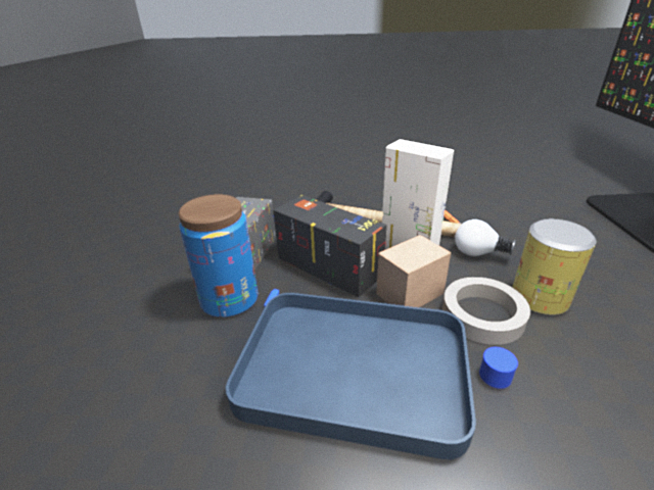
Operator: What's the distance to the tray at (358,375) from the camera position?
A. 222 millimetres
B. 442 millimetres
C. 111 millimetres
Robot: B
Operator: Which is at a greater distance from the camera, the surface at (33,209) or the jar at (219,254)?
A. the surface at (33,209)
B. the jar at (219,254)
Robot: A
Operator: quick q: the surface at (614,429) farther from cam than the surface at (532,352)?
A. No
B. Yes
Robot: A
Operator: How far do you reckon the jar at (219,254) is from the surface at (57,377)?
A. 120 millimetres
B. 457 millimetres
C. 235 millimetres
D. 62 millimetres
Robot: C
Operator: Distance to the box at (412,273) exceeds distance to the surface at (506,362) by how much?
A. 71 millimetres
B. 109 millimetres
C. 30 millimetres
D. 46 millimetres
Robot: A
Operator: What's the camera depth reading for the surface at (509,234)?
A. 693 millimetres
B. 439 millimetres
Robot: A
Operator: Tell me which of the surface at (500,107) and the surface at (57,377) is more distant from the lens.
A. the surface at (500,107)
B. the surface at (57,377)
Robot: A
